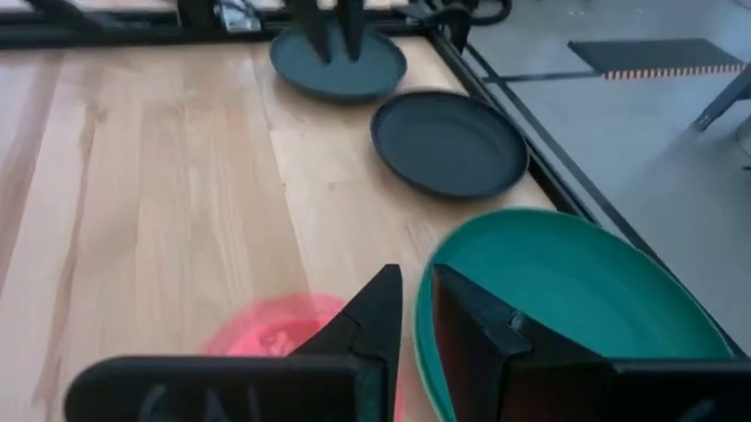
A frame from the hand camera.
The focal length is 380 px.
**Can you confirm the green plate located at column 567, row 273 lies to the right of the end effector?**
Yep.

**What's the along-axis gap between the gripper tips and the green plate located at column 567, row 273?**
About 0.229 metres, forward only.

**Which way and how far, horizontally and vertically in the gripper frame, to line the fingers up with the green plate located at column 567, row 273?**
Move 0.175 metres right and 0.130 metres down.

